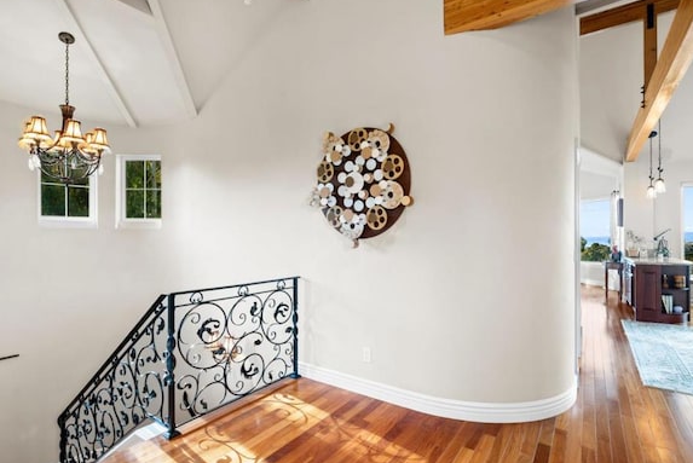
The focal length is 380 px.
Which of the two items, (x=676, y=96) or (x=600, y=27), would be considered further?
(x=676, y=96)

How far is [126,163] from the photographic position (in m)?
5.68

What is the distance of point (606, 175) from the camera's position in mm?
8552

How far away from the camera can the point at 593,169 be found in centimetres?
764

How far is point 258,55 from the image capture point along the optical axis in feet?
14.2

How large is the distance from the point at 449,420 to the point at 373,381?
2.29 ft

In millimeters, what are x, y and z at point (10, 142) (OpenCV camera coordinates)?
(-4219, -1127, 4728)

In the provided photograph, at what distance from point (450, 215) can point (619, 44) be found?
5.00 metres

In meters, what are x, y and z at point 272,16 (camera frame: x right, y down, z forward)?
(-0.82, -2.40, 4.15)

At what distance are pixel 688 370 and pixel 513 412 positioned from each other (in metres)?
2.50

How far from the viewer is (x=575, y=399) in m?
3.20

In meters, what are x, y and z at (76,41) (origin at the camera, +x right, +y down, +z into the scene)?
(-2.88, -2.03, 4.00)

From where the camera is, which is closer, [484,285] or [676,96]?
[484,285]

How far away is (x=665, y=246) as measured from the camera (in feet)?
23.6

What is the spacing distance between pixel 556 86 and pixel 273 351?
3656 millimetres

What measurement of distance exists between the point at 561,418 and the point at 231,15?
4.95 meters

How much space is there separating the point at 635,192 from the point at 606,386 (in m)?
6.03

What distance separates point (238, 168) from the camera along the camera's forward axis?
14.7ft

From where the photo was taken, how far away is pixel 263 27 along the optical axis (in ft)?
13.9

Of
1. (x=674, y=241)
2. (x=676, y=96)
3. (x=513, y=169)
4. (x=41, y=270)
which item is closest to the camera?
(x=513, y=169)

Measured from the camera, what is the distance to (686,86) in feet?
19.5

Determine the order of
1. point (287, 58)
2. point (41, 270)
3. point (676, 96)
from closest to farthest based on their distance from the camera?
point (287, 58)
point (41, 270)
point (676, 96)

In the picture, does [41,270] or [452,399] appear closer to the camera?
[452,399]
